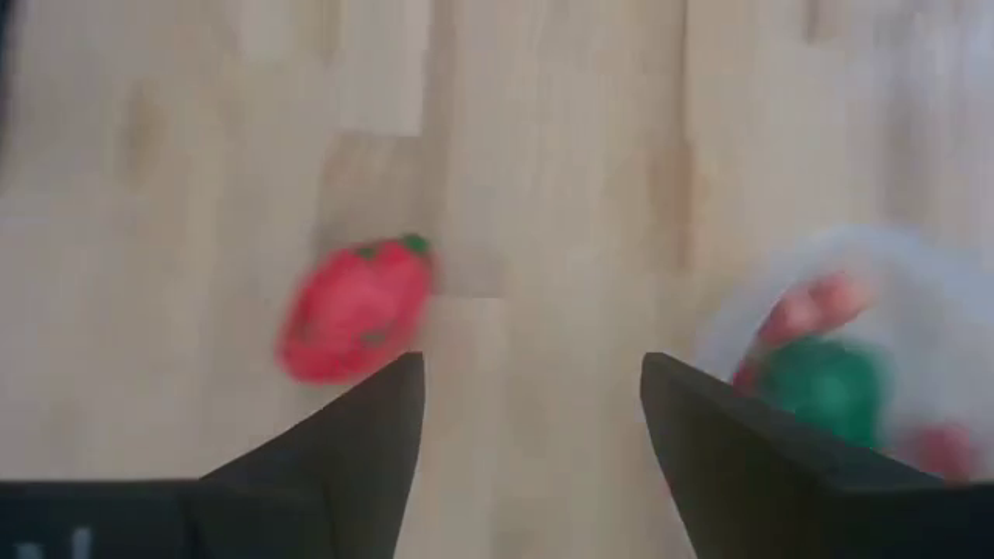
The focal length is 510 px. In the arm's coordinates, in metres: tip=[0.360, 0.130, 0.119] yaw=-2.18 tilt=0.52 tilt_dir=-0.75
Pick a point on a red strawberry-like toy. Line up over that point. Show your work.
Red strawberry-like toy: pixel (350, 328)
Going straight down, the gripper lands at: (494, 365)
Gap right in the image ≈ -0.061 m
Gap up in the image ≈ 0.015 m
Image right, in the arm's axes = (cos(yaw), sin(yaw)) = (cos(-2.18), sin(-2.18)) = (-0.572, -0.820)
Image up, in the arm's axes = (-sin(yaw), cos(yaw)) = (0.820, -0.572)
Move = gap right × image right + gap up × image up = -0.061 × (-0.572, -0.820) + 0.015 × (0.820, -0.572) = (0.047, 0.041) m
Target = tip + move = (0.360, 0.130) + (0.047, 0.041) = (0.407, 0.171) m
Length of the move = √(0.047² + 0.041²) = 0.062 m
Lined up before moving (within 0.02 m)? 0.062 ≥ 0.02, so no
